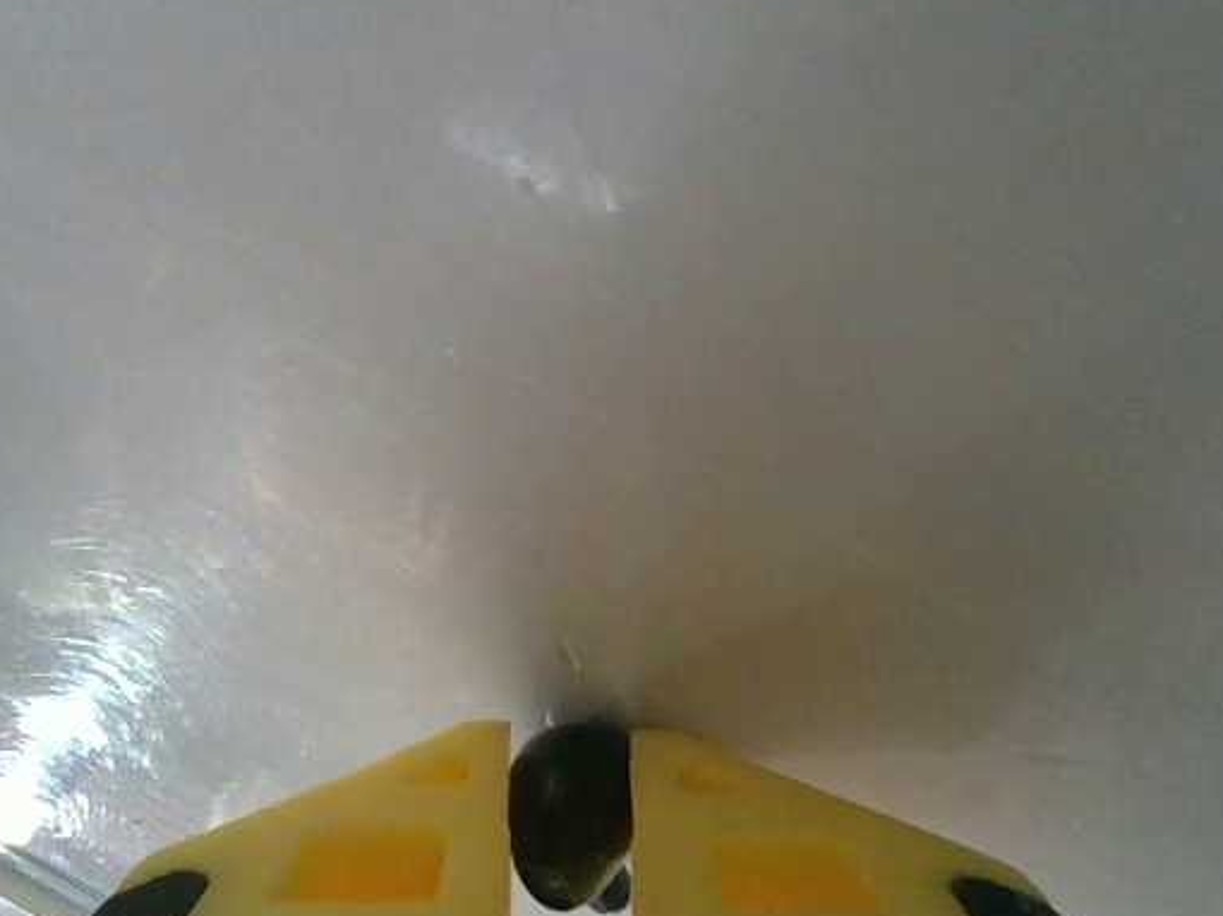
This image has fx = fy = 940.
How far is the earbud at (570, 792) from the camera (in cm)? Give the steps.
Actual span ≈ 1.7 cm
Opposite edges: (570, 722), (570, 910)
Span in pixels = 910 − 722 = 188 px
Depth = focal length × actual span / span in pixels = 940 × 1.7 / 188 = 8.5 cm
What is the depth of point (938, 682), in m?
0.071
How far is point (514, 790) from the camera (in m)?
0.084
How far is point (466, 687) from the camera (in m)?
0.100
